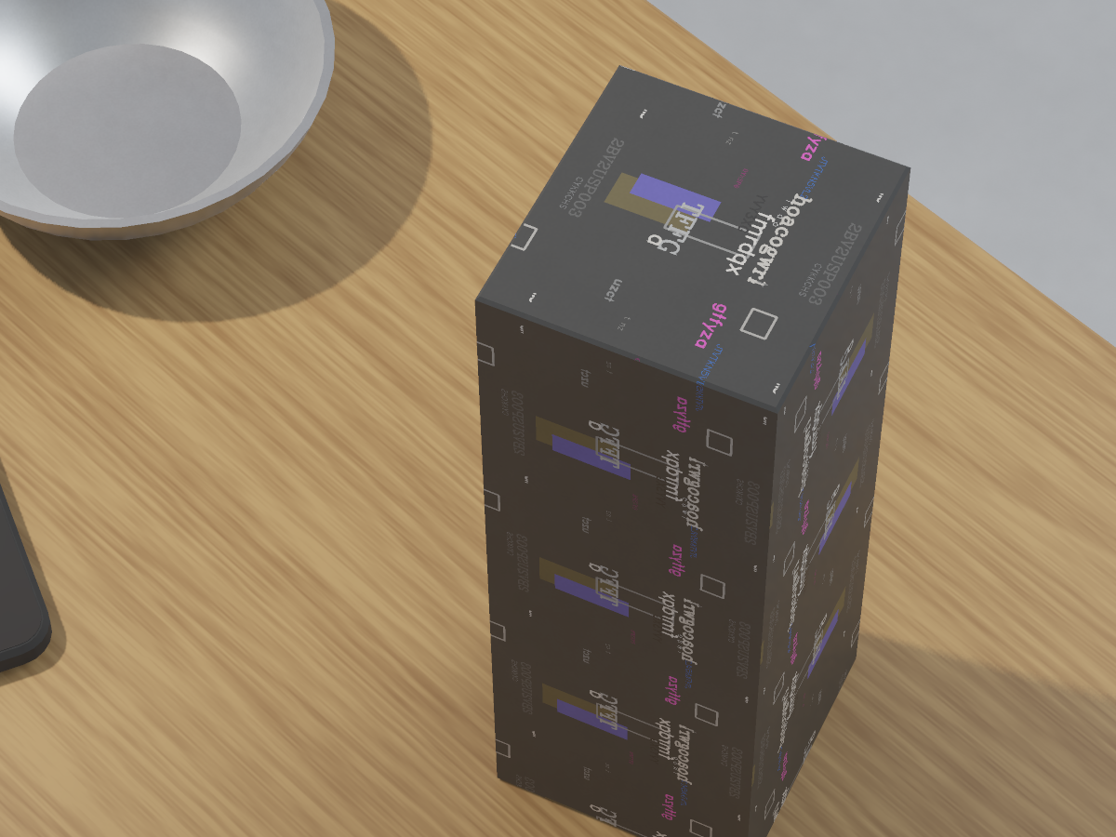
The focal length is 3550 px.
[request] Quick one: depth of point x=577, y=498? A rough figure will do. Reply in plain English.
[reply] The depth of point x=577, y=498 is 791 mm.
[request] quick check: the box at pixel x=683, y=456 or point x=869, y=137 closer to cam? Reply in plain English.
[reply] When the box at pixel x=683, y=456 and point x=869, y=137 are compared by distance to the camera, the closer is the box at pixel x=683, y=456.
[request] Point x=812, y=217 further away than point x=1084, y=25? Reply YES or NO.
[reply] NO
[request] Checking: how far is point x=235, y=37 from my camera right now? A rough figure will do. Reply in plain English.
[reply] The depth at point x=235, y=37 is 1048 mm.
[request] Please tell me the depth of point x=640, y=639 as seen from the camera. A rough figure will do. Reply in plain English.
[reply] The distance between the lens and point x=640, y=639 is 827 mm.
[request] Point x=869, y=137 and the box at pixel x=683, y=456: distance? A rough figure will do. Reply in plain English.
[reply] Between point x=869, y=137 and the box at pixel x=683, y=456, the distance is 1198 mm.
